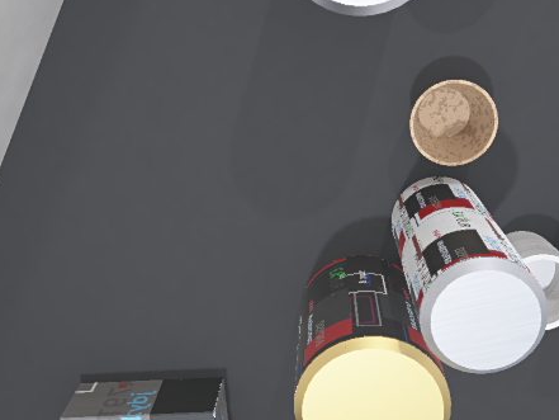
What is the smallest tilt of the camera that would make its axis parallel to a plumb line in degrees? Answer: 18
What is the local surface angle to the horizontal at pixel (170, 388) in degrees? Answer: 90
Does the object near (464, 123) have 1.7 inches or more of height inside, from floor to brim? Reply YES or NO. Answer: NO
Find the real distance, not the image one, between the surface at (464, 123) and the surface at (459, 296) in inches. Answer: 5.6
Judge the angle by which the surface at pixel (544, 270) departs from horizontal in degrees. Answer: 0
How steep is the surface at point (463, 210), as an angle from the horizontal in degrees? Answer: 90
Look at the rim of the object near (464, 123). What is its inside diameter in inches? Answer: 1.7
